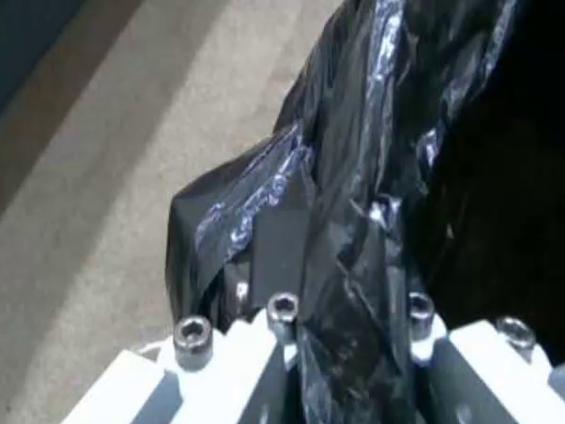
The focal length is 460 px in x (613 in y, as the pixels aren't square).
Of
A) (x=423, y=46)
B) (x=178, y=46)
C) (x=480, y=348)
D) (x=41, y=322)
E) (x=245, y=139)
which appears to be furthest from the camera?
(x=178, y=46)

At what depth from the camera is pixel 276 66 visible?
76.2 cm

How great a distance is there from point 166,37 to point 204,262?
73.5cm

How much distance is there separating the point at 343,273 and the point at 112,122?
0.68 metres

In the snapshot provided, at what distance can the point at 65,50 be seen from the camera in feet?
2.57

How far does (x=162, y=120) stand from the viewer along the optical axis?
2.311 ft

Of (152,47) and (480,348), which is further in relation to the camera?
(152,47)

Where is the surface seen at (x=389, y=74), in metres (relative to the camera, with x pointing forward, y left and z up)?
(0.105, -0.025, 0.024)

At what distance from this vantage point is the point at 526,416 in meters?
0.07

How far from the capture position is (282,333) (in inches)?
3.78

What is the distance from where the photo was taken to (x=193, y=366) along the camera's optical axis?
86 mm

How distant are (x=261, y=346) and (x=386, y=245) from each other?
30 millimetres

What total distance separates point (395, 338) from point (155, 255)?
0.53 m

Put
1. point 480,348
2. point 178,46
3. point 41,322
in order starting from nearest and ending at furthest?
point 480,348, point 41,322, point 178,46

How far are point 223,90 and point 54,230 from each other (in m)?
0.30

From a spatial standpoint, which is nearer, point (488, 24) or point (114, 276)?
point (488, 24)

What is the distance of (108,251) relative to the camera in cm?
58.9

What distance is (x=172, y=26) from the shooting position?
2.671 ft

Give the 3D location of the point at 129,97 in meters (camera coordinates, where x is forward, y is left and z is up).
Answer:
(0.730, 0.245, 0.138)

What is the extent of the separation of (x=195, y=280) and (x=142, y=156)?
1.879 feet

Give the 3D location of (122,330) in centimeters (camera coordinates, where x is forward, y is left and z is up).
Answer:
(53.7, 18.7, -10.4)

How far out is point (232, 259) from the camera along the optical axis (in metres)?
0.12
